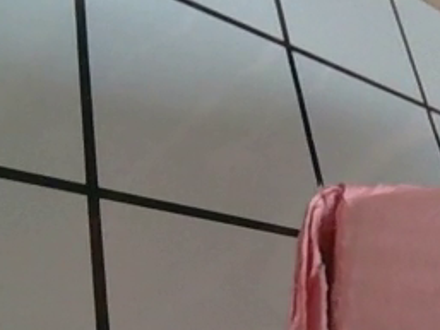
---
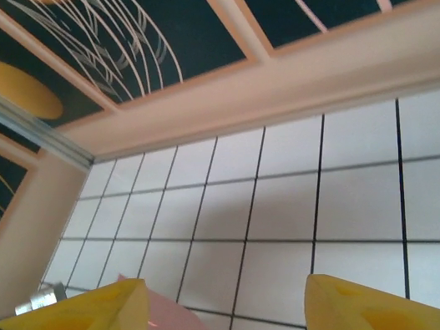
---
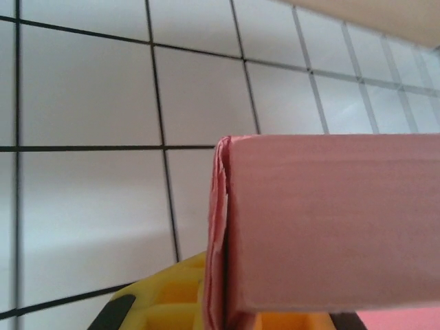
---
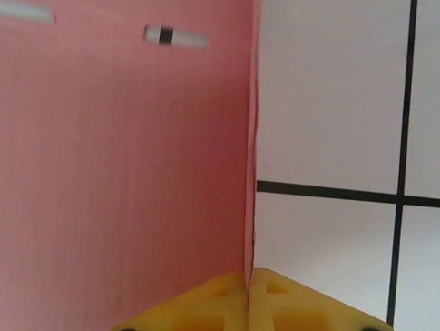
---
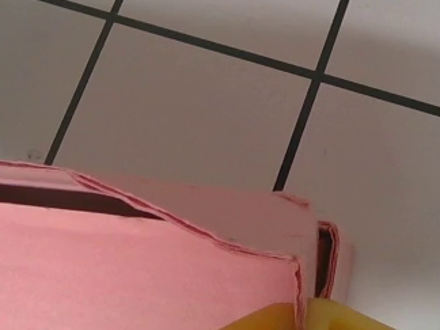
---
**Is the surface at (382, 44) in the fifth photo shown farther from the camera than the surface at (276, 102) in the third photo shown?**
No

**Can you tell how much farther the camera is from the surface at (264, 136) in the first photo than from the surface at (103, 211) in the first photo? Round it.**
Around 6 cm

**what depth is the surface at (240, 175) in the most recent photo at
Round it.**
Around 22 cm

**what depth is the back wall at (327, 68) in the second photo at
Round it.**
Around 47 cm

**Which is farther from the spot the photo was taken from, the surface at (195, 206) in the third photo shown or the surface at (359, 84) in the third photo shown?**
The surface at (359, 84) in the third photo shown

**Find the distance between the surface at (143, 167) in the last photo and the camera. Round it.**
Around 23 cm

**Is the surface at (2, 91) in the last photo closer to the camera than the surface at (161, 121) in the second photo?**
Yes

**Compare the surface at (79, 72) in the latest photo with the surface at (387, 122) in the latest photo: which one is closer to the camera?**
The surface at (387, 122) in the latest photo

